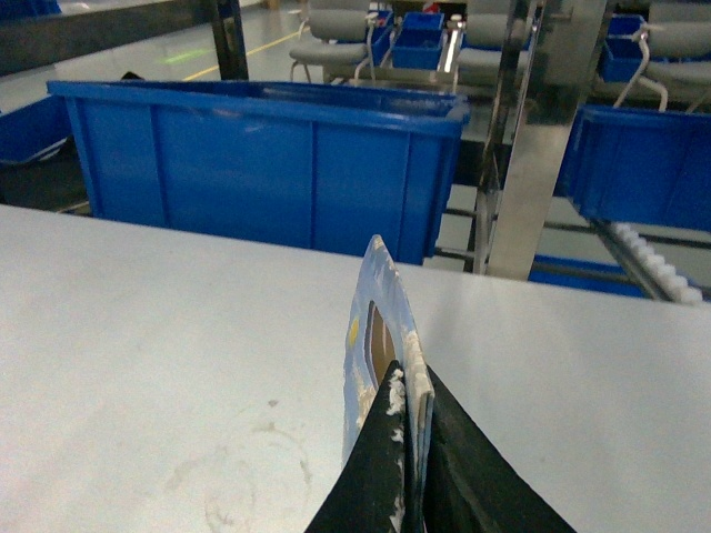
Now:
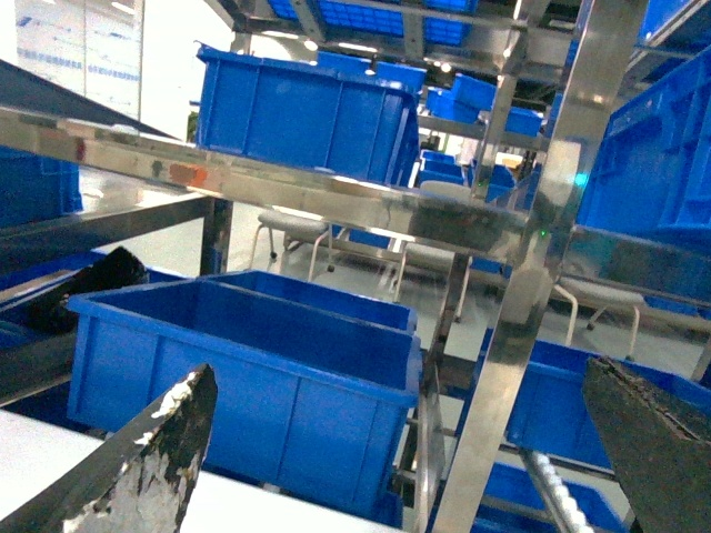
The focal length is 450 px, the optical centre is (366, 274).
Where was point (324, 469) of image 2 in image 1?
[362, 232]
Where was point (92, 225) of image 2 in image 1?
[74, 26]
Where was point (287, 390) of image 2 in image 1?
[303, 144]
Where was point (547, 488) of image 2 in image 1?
[627, 252]
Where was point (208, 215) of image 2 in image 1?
[214, 22]
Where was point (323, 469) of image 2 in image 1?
[360, 232]
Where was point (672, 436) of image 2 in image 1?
on the gripper
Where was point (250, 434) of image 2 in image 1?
[275, 206]
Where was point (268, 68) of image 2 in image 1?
out of view
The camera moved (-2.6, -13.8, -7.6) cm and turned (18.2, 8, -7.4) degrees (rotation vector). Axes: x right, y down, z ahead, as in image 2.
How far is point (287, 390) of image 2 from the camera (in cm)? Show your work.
Match in image 1: (303, 144)
Lens distortion: small
With the camera's turn undone = (303, 144) rotated by (-18.2, -8, 7.4) degrees = (249, 278)
Disparity in y = 278 - 390 = -112 px
Pixels from centre = 278 - 274 = 4 px
Depth = (focal length × move down - pixels from centre × move ahead) / disparity = (450 × (-13.8) - 4 × (-7.6)) / (-112) = (-6210 - (-30.4)) / (-112) = -6179.6 / (-112) = 55.2 cm
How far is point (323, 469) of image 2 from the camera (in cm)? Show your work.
Match in image 1: (360, 232)
Lens distortion: small
With the camera's turn undone = (360, 232) rotated by (-18.2, -8, 7.4) degrees = (292, 372)
Disparity in y = 372 - 469 = -97 px
Pixels from centre = 372 - 274 = 98 px
Depth = (focal length × move down - pixels from centre × move ahead) / disparity = (450 × (-13.8) - 98 × (-7.6)) / (-97) = (-6210 - (-744.8)) / (-97) = -5465.2 / (-97) = 56.3 cm
